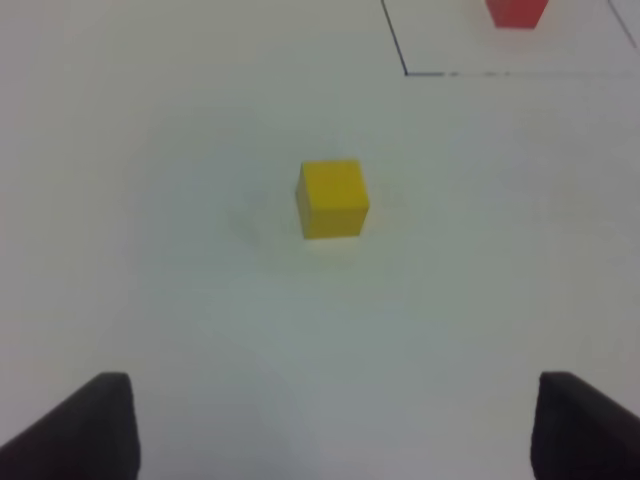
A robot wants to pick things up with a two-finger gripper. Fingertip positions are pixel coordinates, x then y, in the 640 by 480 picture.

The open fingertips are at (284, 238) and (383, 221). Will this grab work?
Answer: Yes

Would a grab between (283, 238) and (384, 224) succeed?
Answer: Yes

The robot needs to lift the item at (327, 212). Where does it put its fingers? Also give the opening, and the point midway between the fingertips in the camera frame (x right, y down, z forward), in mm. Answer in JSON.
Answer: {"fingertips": [[284, 212], [373, 209]], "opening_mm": 62, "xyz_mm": [3, -22, 415]}

